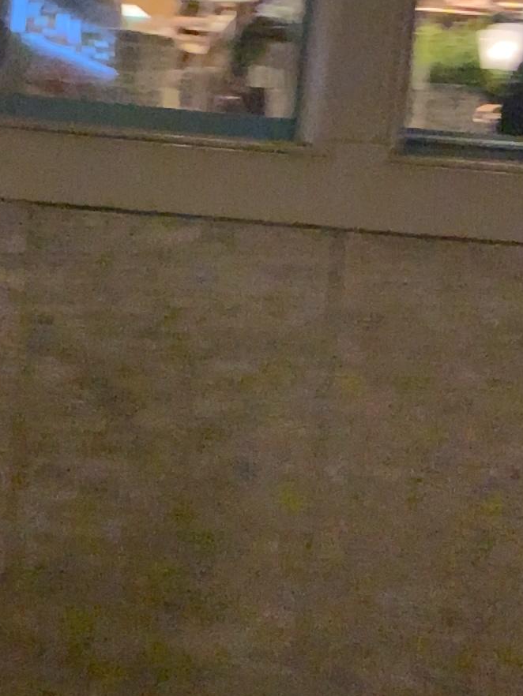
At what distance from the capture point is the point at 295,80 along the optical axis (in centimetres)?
274

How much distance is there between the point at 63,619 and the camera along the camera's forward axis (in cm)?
252

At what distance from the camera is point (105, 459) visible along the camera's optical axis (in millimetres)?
2503

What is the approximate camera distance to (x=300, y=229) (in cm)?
253

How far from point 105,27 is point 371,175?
654 millimetres

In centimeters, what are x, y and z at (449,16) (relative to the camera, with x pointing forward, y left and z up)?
(319, -47, 83)

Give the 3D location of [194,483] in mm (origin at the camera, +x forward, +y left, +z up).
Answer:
(2530, 135, -272)

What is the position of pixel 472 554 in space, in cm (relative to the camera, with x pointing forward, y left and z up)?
(263, -43, -42)

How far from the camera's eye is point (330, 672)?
103 inches

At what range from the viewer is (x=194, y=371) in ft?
8.25

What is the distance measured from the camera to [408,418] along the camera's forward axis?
8.48 ft

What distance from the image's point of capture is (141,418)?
2.51 meters

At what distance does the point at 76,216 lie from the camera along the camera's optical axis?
2.46 metres
